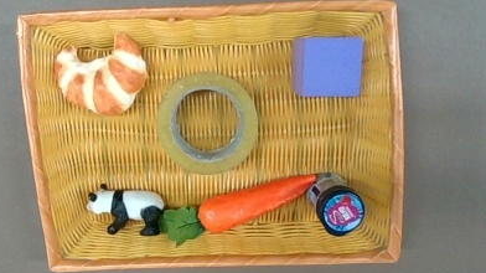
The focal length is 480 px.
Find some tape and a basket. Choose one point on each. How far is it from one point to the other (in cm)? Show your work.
Tape: pixel (196, 160), depth ~ 53.0 cm
Basket: pixel (351, 138), depth ~ 56.2 cm
Gap across the image ~ 18.2 cm
Depth gap = 56.2 - 53.0 = 3.2 cm
Straight-line distance = sqrt(gap across the image**2 + depth gap**2) = sqrt(18.2**2 + 3.2**2) = 18.5 cm
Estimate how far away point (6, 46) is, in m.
0.565
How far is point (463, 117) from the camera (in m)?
0.569
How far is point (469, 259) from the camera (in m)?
0.597
